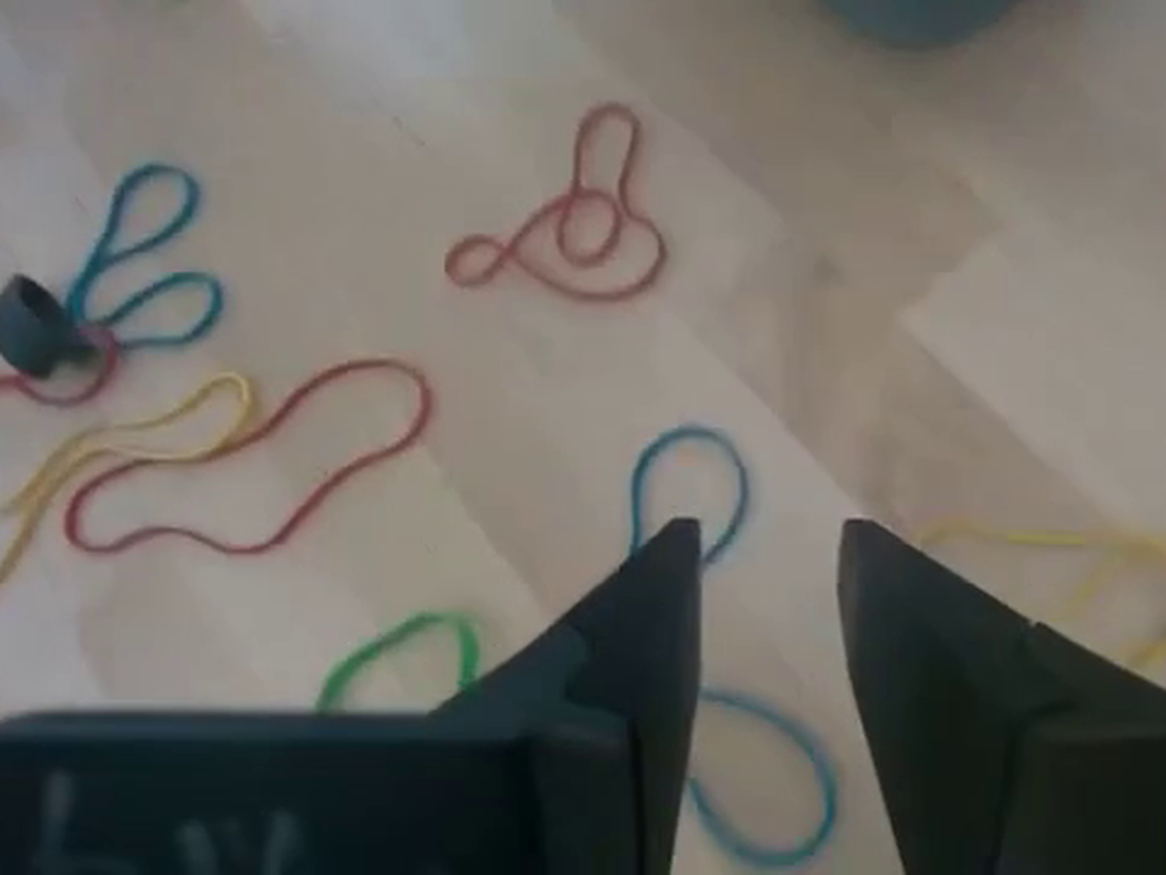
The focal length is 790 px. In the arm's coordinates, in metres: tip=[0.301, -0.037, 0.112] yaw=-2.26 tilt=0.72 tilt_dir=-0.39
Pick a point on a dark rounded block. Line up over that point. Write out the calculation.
Dark rounded block: at (35, 336)
Where the gripper would land: (840, 633)
Gap right in the picture ≈ -0.285 m
Gap up in the picture ≈ 0.108 m
Picture right, in the arm's axes = (cos(yaw), sin(yaw)) = (cos(-2.26), sin(-2.26)) = (-0.636, -0.772)
Picture up, in the arm's axes = (-sin(yaw), cos(yaw)) = (0.772, -0.636)
Move = gap right × picture right + gap up × picture up = -0.285 × (-0.636, -0.772) + 0.108 × (0.772, -0.636) = (0.265, 0.151) m
Target = tip + move = (0.301, -0.037) + (0.265, 0.151) = (0.566, 0.114) m
Distance to move = √(0.265² + 0.151²) = 0.305 m
Lined up already (within 0.02 m)? 0.305 ≥ 0.02, so no
